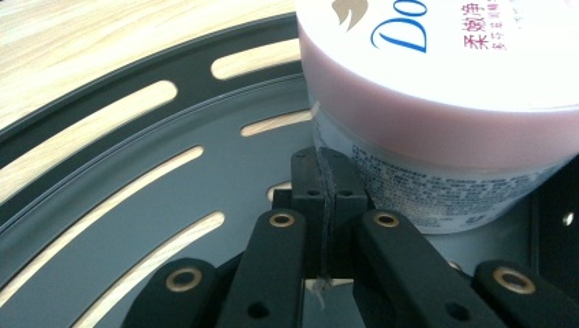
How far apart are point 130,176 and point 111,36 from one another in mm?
141

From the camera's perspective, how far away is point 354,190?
7.7 centimetres

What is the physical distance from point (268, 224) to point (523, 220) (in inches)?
4.02

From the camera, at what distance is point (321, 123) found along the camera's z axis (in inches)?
3.51

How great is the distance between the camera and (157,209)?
0.14 metres

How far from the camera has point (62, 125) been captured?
0.13m

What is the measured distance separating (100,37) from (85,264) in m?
0.18

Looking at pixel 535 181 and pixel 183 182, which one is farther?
pixel 183 182

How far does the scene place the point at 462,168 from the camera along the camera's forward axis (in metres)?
0.07

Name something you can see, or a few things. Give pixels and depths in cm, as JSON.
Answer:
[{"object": "tray", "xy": [157, 185], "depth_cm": 14.4}, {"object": "jar", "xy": [437, 103], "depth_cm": 6.3}]

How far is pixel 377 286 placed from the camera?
0.205 feet

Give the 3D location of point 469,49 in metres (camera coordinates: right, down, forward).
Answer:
(0.041, -0.026, 0.068)

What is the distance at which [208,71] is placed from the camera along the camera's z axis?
0.500ft

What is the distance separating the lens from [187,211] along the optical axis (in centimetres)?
13.5

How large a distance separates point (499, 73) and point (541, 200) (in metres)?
0.07

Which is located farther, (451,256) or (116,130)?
(116,130)

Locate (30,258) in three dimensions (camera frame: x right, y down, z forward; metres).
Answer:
(-0.117, 0.043, 0.132)

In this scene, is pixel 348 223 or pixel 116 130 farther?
pixel 116 130
